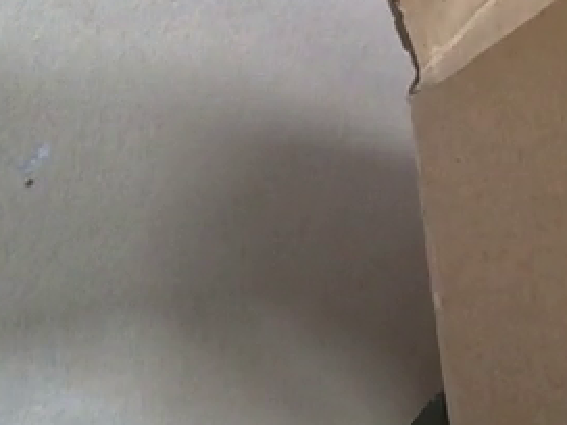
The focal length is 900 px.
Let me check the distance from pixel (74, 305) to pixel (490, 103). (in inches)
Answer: approximately 4.4 in
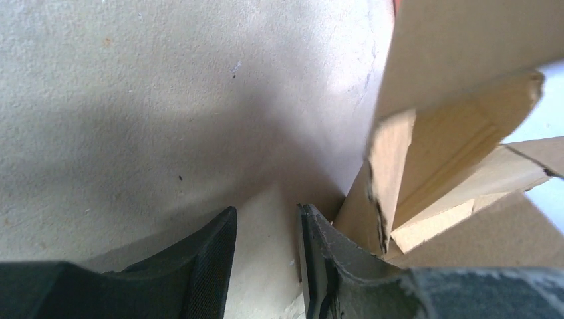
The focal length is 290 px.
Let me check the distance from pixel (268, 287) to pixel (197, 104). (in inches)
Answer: approximately 5.6 in
